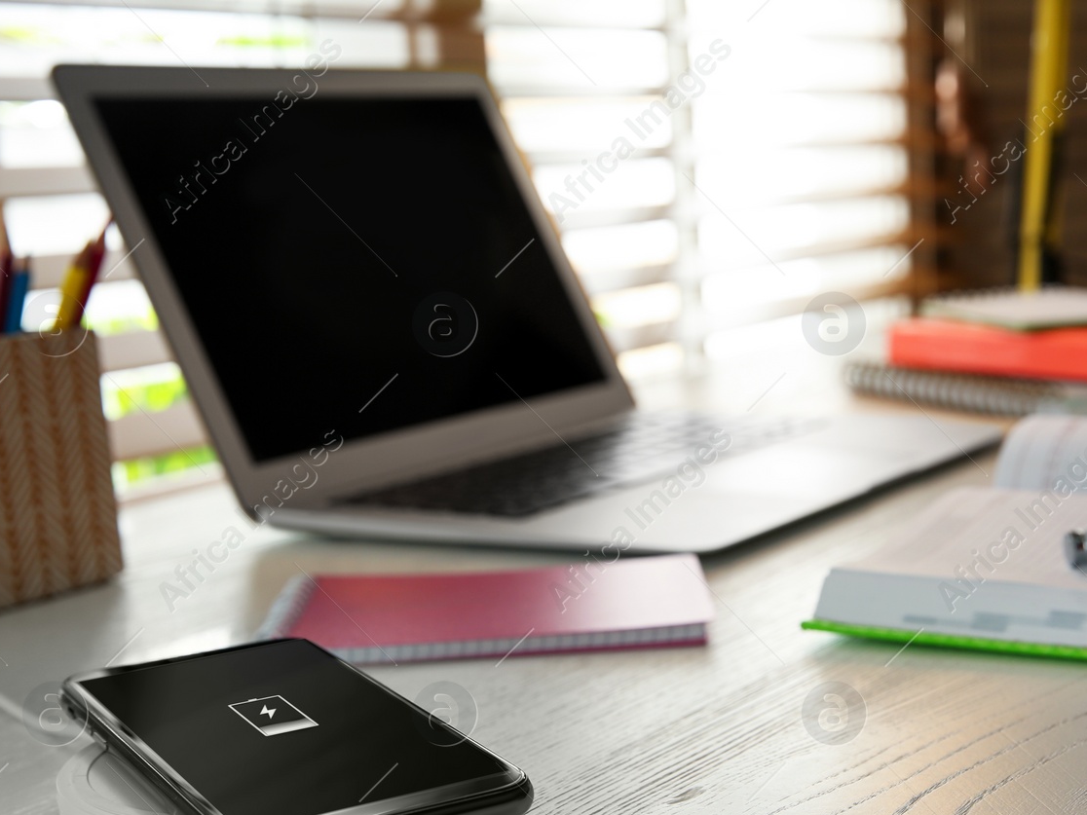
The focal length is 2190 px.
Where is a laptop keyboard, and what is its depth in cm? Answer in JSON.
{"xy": [582, 463], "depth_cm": 94.8}
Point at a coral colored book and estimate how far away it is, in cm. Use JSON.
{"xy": [497, 611], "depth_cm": 74.4}
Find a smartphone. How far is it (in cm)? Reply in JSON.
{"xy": [291, 756], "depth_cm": 60.1}
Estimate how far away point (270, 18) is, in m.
1.184
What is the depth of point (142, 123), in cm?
89.5
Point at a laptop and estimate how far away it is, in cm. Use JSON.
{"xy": [427, 324], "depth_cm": 98.0}
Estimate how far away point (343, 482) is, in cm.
91.0
